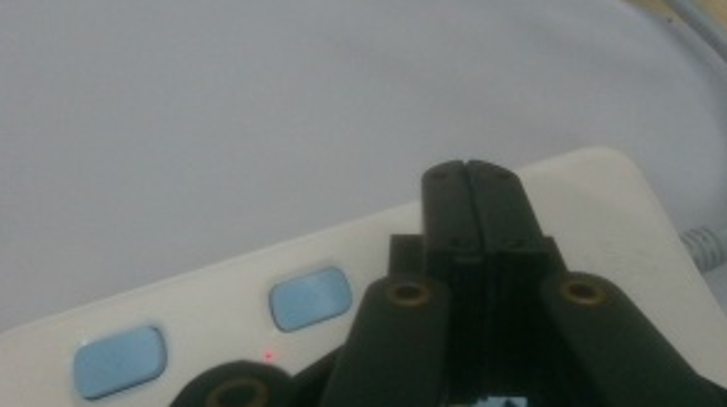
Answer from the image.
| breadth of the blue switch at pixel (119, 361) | 12 mm |
